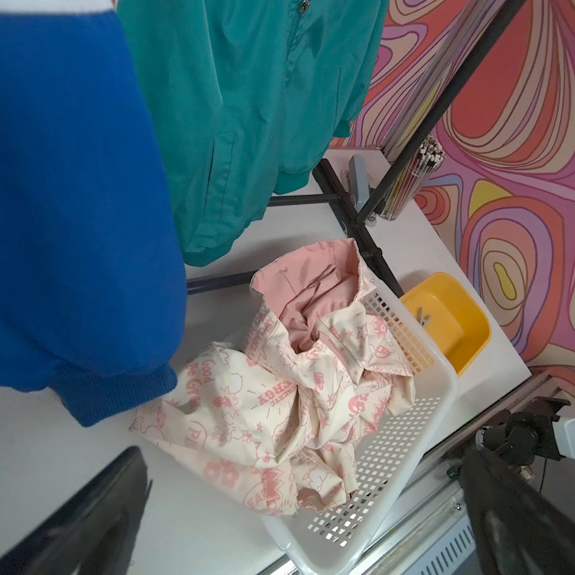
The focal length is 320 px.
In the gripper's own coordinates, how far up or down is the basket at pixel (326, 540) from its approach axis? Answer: down 30.9 cm
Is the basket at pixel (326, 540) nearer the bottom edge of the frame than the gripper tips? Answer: yes
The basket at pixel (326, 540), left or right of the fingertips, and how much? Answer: right 2.8 cm
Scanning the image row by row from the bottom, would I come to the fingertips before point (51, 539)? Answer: no
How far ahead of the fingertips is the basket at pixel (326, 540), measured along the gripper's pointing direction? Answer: about 13.4 cm
